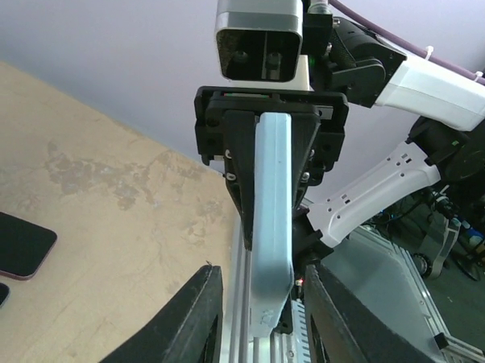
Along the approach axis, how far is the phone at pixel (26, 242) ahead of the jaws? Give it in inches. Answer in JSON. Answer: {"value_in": 8.9}
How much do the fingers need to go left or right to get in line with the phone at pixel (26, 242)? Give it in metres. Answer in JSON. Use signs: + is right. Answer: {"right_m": -0.284}
